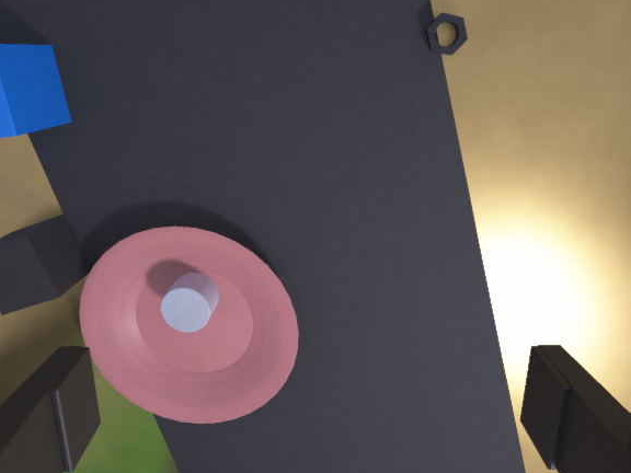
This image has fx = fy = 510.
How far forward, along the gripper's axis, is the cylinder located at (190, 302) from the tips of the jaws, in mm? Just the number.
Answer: 184
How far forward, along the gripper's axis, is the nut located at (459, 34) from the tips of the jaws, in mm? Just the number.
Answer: 186
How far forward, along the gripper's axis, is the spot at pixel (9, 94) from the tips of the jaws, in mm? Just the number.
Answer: 166
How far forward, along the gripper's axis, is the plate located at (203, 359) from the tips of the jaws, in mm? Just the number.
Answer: 208
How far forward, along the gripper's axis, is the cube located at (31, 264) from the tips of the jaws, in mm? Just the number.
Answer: 177
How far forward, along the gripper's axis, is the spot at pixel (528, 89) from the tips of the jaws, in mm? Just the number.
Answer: 195
